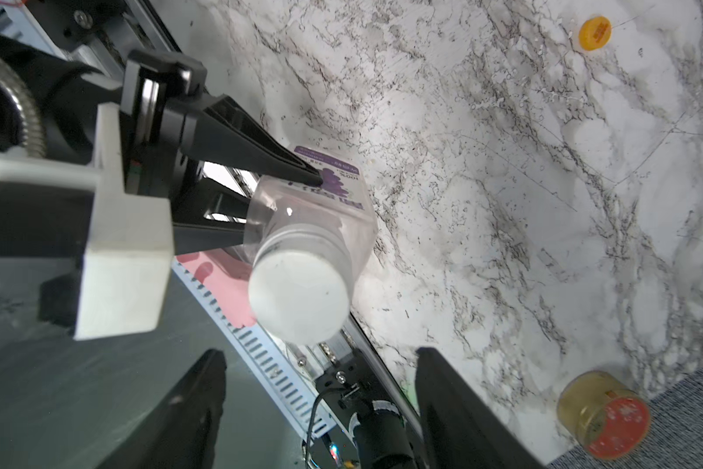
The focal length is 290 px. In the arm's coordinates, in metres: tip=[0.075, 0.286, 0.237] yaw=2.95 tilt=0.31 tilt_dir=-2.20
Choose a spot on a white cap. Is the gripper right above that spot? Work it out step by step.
White cap: pixel (302, 281)
Where the gripper would land: (317, 314)
Error right in the picture ≈ -0.006 m
Error up in the picture ≈ 0.014 m
Picture right, in the arm's axes = (cos(yaw), sin(yaw)) = (cos(2.95), sin(2.95)) = (-0.982, 0.190)
Picture up, in the arm's axes = (-sin(yaw), cos(yaw)) = (-0.190, -0.982)
Move = error right × picture right + error up × picture up = -0.006 × (-0.982, 0.190) + 0.014 × (-0.190, -0.982) = (0.003, -0.015) m
New position = tip + move = (0.075, 0.286) + (0.003, -0.015) = (0.078, 0.271) m
Length of the move = √(0.003² + (-0.015)²) = 0.015 m
Lined up (within 0.02 m)? 0.015 < 0.02, so yes
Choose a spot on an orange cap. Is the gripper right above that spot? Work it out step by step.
Orange cap: pixel (594, 35)
Where the gripper would land: (317, 314)
Error right in the picture ≈ 0.315 m
Error up in the picture ≈ 0.173 m
Picture right, in the arm's axes = (cos(yaw), sin(yaw)) = (cos(2.95), sin(2.95)) = (-0.982, 0.190)
Picture up, in the arm's axes = (-sin(yaw), cos(yaw)) = (-0.190, -0.982)
Move = error right × picture right + error up × picture up = 0.315 × (-0.982, 0.190) + 0.173 × (-0.190, -0.982) = (-0.342, -0.110) m
New position = tip + move = (0.075, 0.286) + (-0.342, -0.110) = (-0.267, 0.176) m
Length of the move = √((-0.342)² + (-0.110)²) = 0.359 m
Lined up (within 0.02 m)? 0.359 ≥ 0.02, so no
